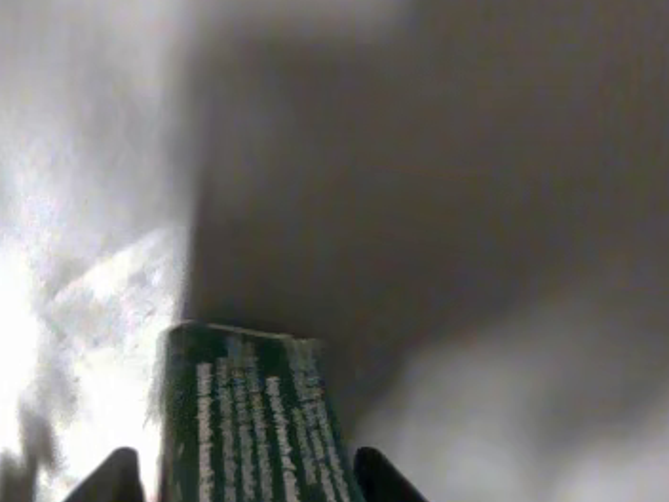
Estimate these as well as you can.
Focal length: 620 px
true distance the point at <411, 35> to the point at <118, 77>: 4.4 cm
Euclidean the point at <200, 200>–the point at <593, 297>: 6.8 cm
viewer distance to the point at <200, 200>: 10.0 cm
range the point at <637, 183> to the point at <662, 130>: 0.8 cm
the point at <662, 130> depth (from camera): 10.2 cm
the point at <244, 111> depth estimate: 9.5 cm
